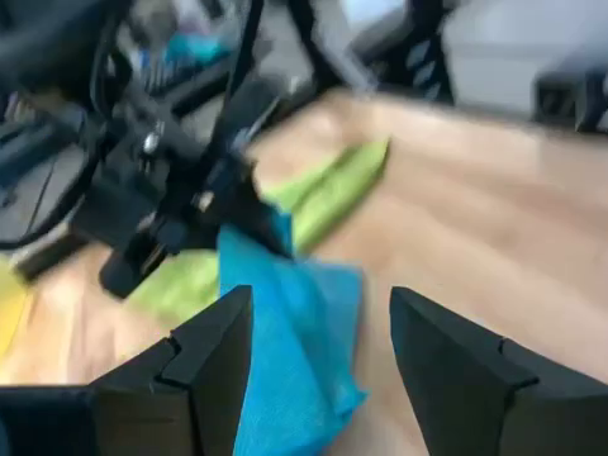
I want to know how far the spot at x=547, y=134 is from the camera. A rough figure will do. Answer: 38 cm from the camera.
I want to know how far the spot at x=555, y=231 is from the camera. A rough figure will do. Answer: 30 cm from the camera.
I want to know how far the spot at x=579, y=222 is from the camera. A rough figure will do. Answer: 29 cm from the camera.
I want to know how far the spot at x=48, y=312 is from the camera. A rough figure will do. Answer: 52 cm from the camera.
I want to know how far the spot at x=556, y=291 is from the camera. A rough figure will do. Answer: 26 cm from the camera.
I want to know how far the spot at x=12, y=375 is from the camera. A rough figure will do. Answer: 44 cm from the camera.
